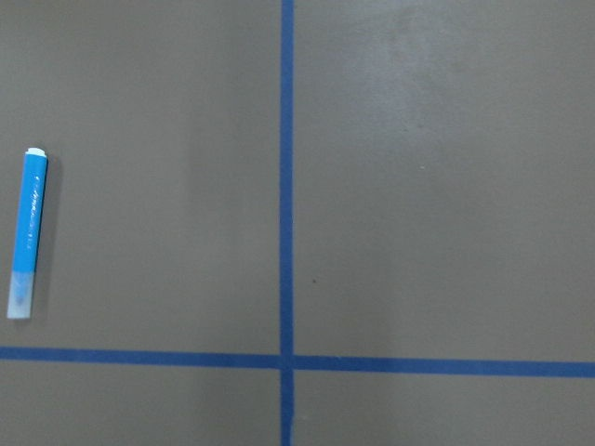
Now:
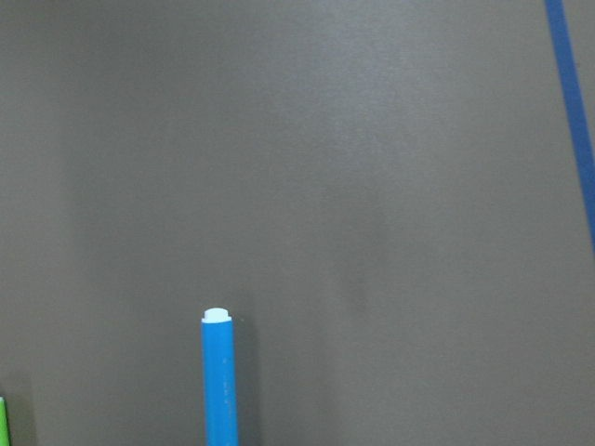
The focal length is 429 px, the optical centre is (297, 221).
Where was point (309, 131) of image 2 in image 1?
[116, 43]
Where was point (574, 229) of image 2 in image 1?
[274, 117]
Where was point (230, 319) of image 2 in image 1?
[45, 156]
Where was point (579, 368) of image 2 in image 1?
[259, 208]
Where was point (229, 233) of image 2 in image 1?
[57, 105]
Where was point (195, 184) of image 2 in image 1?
[43, 73]
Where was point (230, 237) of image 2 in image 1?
[58, 108]
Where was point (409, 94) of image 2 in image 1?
[183, 21]
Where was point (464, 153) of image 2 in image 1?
[211, 63]
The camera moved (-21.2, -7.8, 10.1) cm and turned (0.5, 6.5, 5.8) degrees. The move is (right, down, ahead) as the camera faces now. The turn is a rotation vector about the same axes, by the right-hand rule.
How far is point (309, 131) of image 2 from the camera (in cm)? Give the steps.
Same point in image 1: (116, 43)
Lens distortion: small
Corrected for the turn = (116, 43) rotated by (-0.5, -6.5, -5.8) degrees = (38, 60)
Disparity in x = 38 - 309 = -271 px
Pixels from centre = 38 - 297 = -259 px
Depth = (focal length * move right - pixels from centre * move ahead) / disparity = (429 * (-21.2) - (-259) * 10.1) / (-271) = (-9094.8 - (-2615.9)) / (-271) = -6478.9 / (-271) = 23.9 cm
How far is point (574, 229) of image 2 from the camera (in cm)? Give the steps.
Same point in image 1: (274, 117)
Lens distortion: small
Corrected for the turn = (274, 117) rotated by (-0.5, -6.5, -5.8) degrees = (214, 125)
Disparity in x = 214 - 574 = -360 px
Pixels from centre = 214 - 297 = -83 px
Depth = (focal length * move right - pixels from centre * move ahead) / disparity = (429 * (-21.2) - (-83) * 10.1) / (-360) = (-9094.8 - (-838.3)) / (-360) = -8256.5 / (-360) = 22.9 cm
